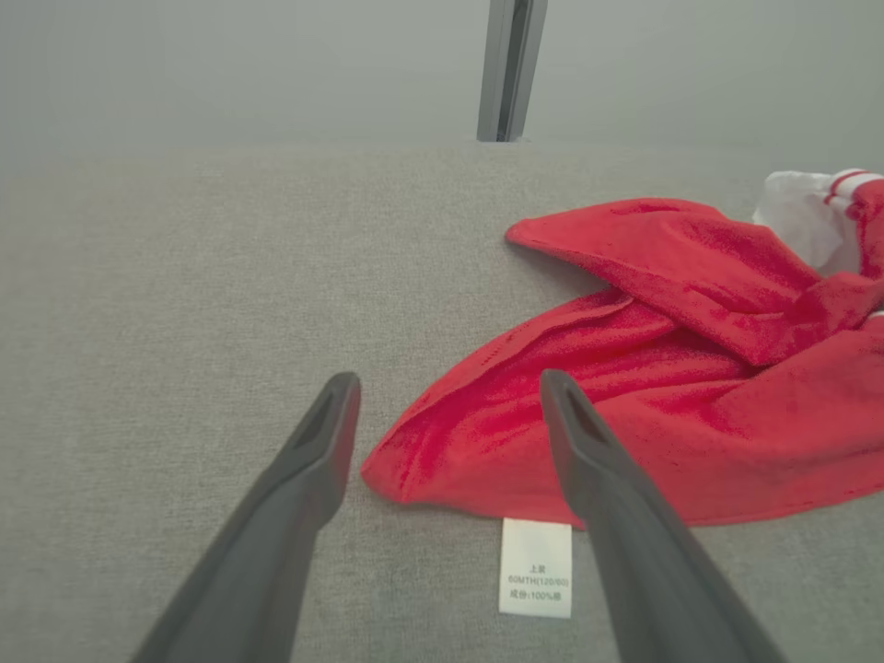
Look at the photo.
The 3D distance between the garment at (796, 385) and the white label at (535, 544) comes to 12.1 centimeters.
The white label has a width of 2.6 centimeters.
In this image, the depth of the white label is roughly 16.9 centimeters.
